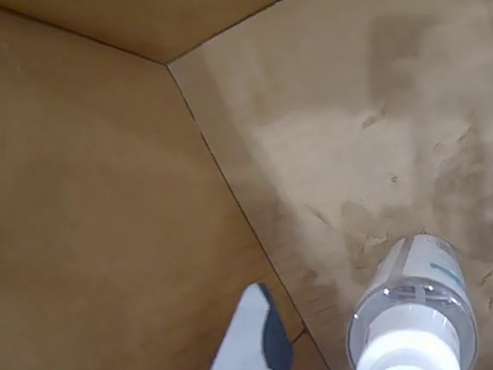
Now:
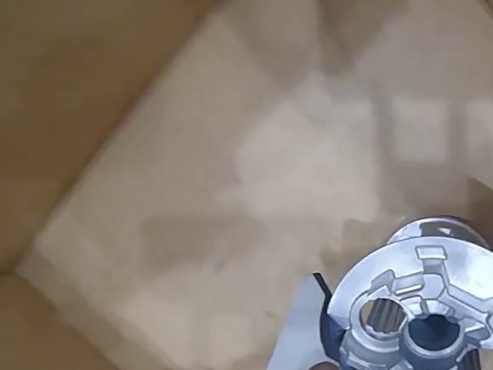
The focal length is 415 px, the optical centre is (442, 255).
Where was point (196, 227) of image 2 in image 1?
[362, 81]
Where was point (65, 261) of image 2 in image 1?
[224, 71]
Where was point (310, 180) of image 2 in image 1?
[475, 75]
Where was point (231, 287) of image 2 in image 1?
[370, 143]
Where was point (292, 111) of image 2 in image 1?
[484, 14]
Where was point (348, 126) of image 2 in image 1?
out of view
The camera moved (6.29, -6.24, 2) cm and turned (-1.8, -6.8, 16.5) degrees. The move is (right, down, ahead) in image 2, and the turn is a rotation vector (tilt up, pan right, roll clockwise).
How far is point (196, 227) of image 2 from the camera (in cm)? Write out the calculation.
Match in image 1: (362, 81)
Lens distortion: small
With the camera's turn undone = (362, 81) rotated by (1.8, 6.8, -16.5) degrees = (364, 93)
Parallax in x = 364 - 196 = 168 px
Pixels from centre = 364 - 442 = -78 px
Depth = (focal length * move right - pixels from centre * move ahead) / parallax = (415 * 6.29 - (-78) * 2) / 168 = (2610.35 - (-156)) / 168 = 2766.35 / 168 = 16.5 cm
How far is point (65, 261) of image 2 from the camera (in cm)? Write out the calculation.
Match in image 1: (224, 71)
Lens distortion: too large to triangulate
Depth ≈ 17.2 cm
